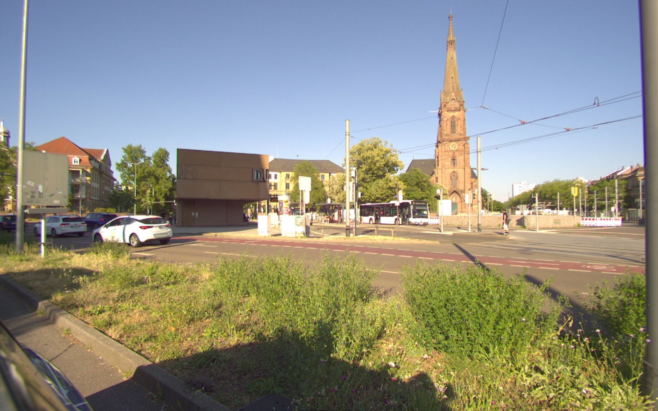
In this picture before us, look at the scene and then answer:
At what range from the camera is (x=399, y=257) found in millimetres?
11785

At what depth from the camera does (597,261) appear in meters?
10.7

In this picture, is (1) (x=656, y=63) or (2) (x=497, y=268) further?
(2) (x=497, y=268)

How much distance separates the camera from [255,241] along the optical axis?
1844cm

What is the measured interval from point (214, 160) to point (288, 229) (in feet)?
56.5

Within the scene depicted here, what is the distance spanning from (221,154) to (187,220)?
798cm

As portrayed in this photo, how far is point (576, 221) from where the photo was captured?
126ft

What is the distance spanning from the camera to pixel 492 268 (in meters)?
9.42

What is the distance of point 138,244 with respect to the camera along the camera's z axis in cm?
1554

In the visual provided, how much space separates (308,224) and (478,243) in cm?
938

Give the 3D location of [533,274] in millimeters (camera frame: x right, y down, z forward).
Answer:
(5257, 1705, 8585)

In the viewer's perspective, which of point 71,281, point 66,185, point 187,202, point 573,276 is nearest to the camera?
point 71,281

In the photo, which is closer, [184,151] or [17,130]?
[17,130]

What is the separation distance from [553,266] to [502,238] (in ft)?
41.3

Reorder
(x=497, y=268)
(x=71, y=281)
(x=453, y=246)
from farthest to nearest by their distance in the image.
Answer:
(x=453, y=246) → (x=497, y=268) → (x=71, y=281)

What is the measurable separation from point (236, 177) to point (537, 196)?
96.0 ft

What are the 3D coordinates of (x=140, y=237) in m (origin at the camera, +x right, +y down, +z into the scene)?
(-8.26, 1.47, 15.41)

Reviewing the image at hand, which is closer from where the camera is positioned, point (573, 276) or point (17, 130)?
point (573, 276)

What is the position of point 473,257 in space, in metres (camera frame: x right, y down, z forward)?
(5.17, 1.78, 11.85)

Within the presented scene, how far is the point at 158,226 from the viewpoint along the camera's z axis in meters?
15.7

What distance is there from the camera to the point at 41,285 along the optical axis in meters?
6.51

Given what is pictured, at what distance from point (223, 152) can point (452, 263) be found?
2901 centimetres

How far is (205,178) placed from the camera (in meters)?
34.1
